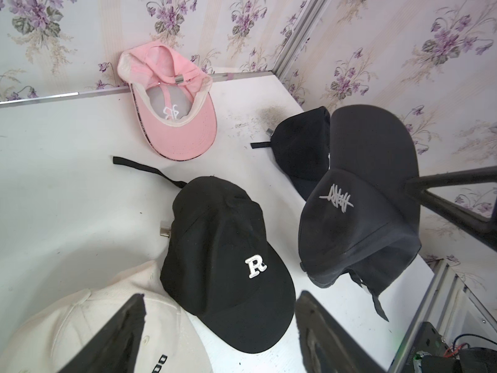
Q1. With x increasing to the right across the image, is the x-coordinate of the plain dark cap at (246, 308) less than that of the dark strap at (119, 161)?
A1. No.

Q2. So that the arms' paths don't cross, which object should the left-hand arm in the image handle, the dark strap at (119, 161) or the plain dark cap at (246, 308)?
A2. The dark strap.

